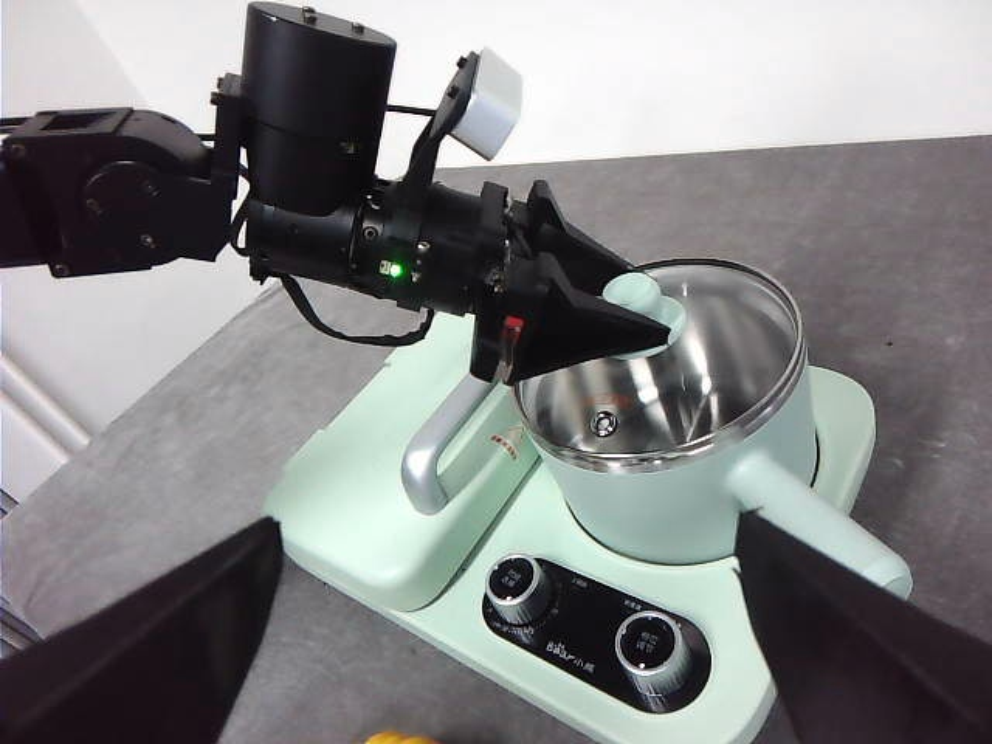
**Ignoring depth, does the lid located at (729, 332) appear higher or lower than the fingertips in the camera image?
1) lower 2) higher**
2

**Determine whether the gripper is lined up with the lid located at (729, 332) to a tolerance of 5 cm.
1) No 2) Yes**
1

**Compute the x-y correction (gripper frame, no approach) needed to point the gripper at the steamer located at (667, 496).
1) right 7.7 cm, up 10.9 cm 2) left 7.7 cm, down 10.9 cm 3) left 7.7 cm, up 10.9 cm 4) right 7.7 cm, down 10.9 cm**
4

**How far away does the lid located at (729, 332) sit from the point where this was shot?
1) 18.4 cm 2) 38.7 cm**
2

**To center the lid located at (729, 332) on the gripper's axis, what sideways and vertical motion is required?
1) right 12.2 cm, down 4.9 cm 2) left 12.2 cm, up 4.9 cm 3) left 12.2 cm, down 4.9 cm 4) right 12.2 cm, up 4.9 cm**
1

